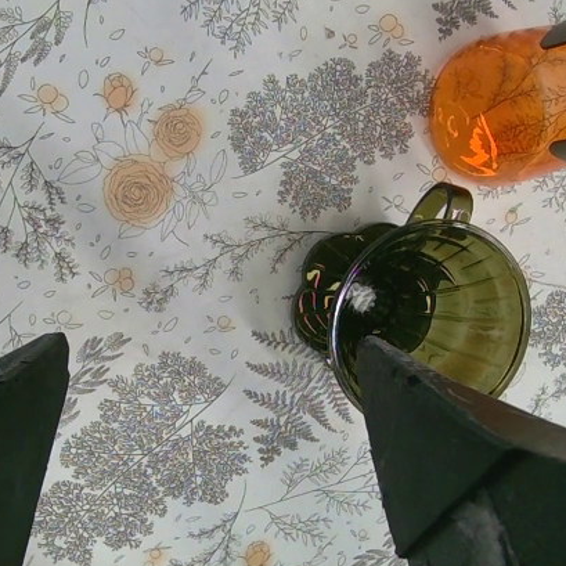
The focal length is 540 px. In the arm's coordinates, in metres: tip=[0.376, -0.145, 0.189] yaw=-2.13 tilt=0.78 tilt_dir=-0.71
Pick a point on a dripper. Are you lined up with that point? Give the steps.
Dripper: pixel (443, 307)
Going straight down, the gripper lands at: (169, 283)
Gap right in the image: about 0.156 m
Gap up in the image: about -0.011 m
Image right, in the arm's axes = (cos(yaw), sin(yaw)) = (cos(-2.13), sin(-2.13)) = (-0.531, -0.848)
Image up, in the arm's axes = (-sin(yaw), cos(yaw)) = (0.848, -0.531)
Move = gap right * image right + gap up * image up = 0.156 * (-0.531, -0.848) + (-0.011) * (0.848, -0.531) = (-0.092, -0.126) m
Target = tip + move = (0.376, -0.145) + (-0.092, -0.126) = (0.284, -0.271) m
Length of the move = sqrt((-0.092)^2 + (-0.126)^2) = 0.156 m
Lined up (within 0.02 m)? 0.156 >= 0.02, so no
